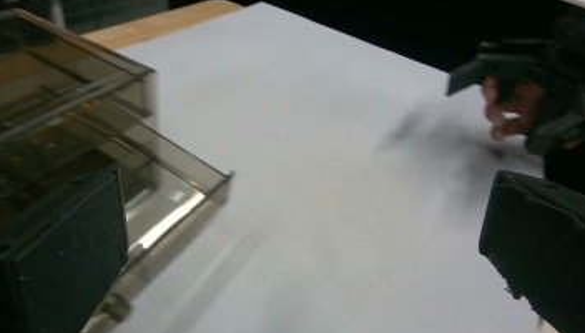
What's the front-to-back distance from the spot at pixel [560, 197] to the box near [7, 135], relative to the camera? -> 81 mm
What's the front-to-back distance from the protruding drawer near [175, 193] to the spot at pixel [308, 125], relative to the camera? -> 113 mm
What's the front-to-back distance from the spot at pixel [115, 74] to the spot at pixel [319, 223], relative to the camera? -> 86 mm
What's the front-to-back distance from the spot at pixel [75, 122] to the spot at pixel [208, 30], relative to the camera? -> 339 mm
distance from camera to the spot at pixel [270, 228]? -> 280 mm
